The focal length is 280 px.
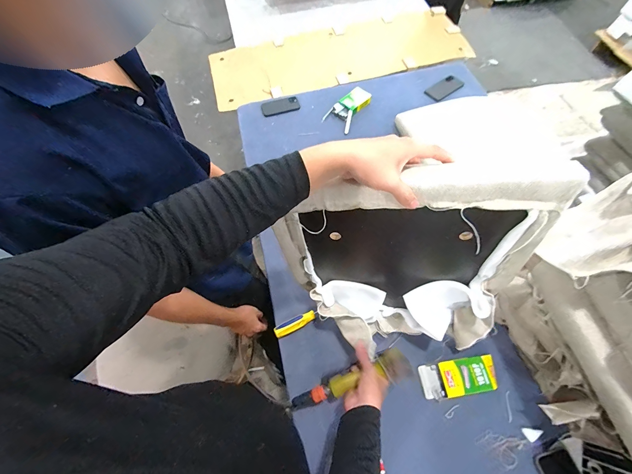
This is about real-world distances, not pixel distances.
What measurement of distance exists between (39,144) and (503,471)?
3.180 ft

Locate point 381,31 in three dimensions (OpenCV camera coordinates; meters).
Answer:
(0.323, -1.019, 1.403)

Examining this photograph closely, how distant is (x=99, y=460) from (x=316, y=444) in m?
0.581

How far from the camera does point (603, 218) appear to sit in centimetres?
47.3

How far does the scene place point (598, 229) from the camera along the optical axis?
1.533ft

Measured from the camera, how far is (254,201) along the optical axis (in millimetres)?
369

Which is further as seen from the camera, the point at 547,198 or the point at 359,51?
the point at 359,51

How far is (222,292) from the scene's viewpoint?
0.690 meters

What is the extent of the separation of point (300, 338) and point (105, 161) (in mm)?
583

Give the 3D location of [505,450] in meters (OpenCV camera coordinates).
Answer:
(0.422, 0.476, 0.631)

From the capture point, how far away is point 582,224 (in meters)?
0.494

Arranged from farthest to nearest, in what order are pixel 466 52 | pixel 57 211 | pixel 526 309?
pixel 466 52
pixel 526 309
pixel 57 211

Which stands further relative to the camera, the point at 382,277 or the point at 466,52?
the point at 466,52

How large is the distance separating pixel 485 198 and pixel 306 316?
0.516 m

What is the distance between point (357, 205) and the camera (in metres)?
0.440

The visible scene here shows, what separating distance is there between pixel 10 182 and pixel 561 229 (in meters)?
0.771

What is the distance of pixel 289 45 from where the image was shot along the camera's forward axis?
1.337m

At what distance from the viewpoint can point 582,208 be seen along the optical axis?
1.660 ft

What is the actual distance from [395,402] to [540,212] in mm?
526

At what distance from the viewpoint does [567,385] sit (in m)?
0.579

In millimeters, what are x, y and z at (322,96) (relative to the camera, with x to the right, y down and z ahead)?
(27, -560, 1130)

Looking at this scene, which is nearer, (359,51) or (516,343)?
(516,343)

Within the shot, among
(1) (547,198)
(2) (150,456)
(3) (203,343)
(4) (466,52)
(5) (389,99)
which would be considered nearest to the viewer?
(2) (150,456)
